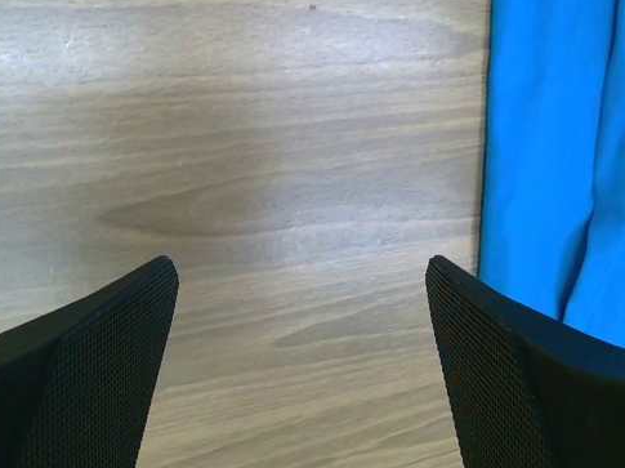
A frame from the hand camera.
tcp to the blue cloth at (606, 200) along the approach axis, how far
Use cm.
Answer:
9.9 cm from the fingertips.
How much left-right adjustment before the fingers are lined up with the blue cloth? Use cm.
Answer:
Probably 16.9 cm to the right.
